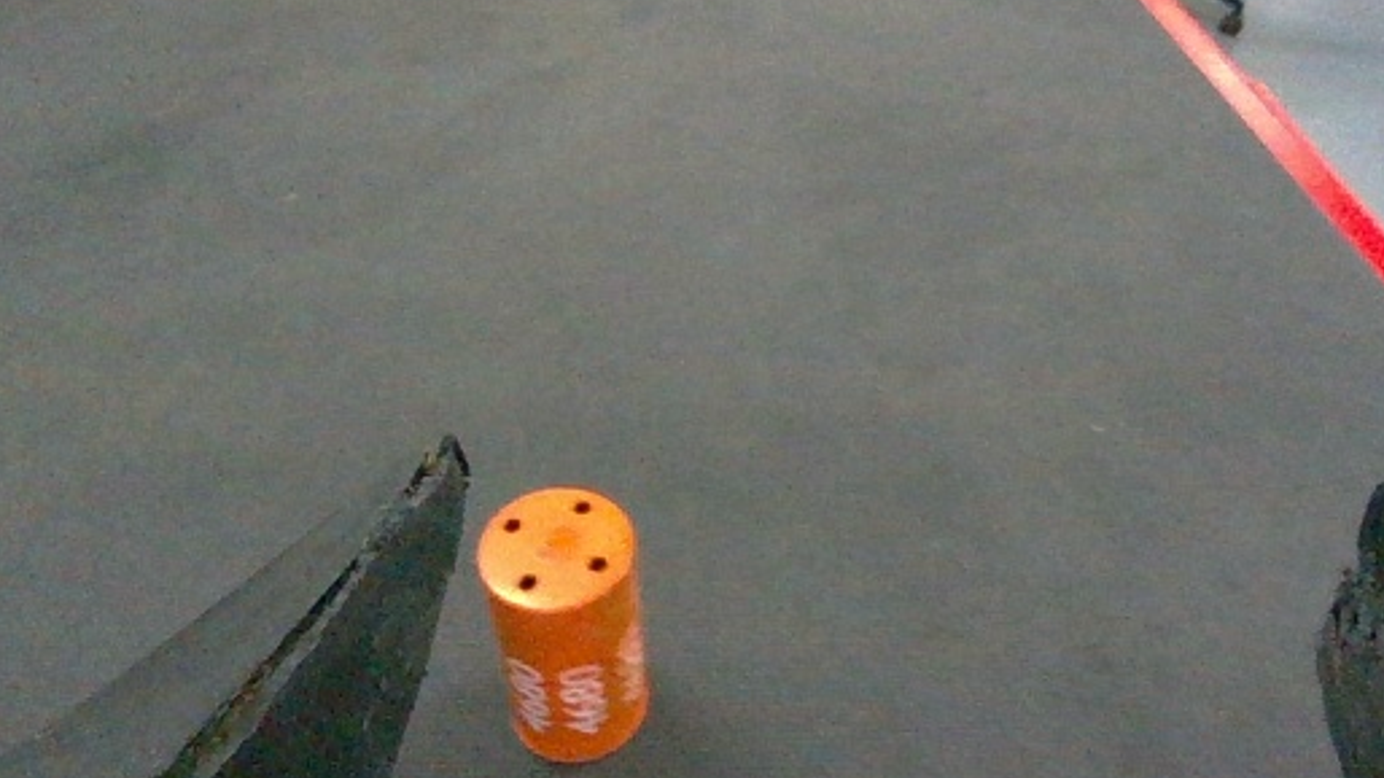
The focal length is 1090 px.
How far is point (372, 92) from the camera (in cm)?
76.4
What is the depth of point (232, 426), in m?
0.47
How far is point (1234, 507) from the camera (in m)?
0.45
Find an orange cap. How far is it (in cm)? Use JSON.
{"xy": [561, 550], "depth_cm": 31.6}
